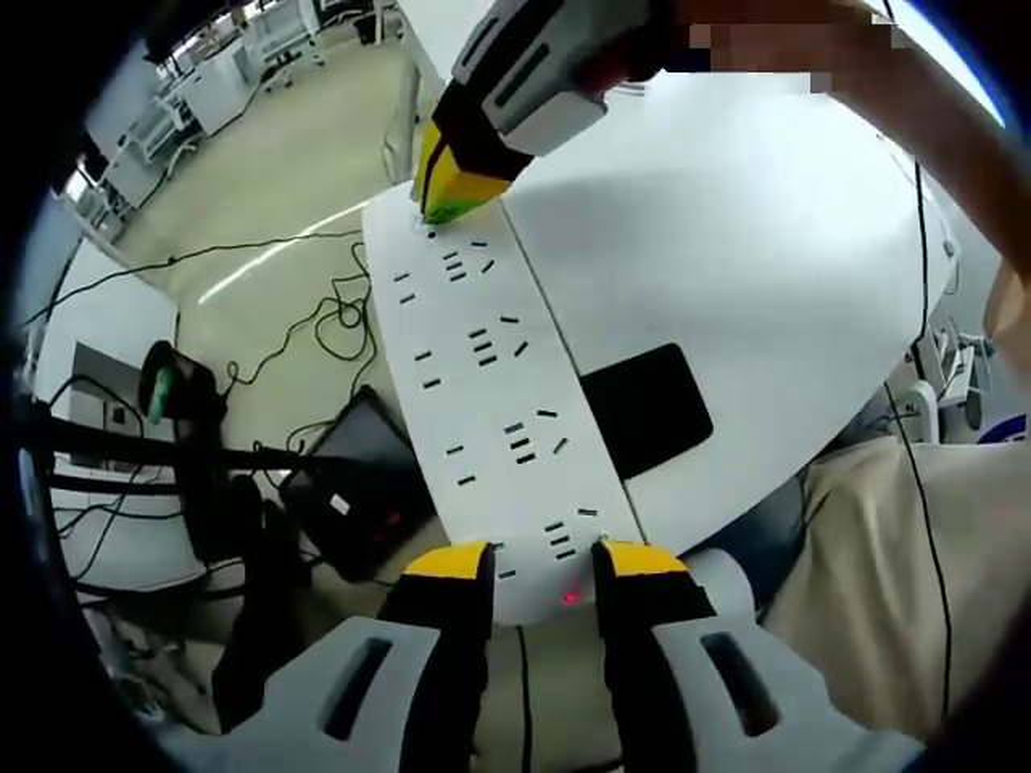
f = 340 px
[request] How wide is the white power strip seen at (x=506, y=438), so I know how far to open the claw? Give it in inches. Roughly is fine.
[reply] About 3 in across.
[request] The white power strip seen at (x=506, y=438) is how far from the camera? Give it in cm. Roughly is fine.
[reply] That's 13 cm.
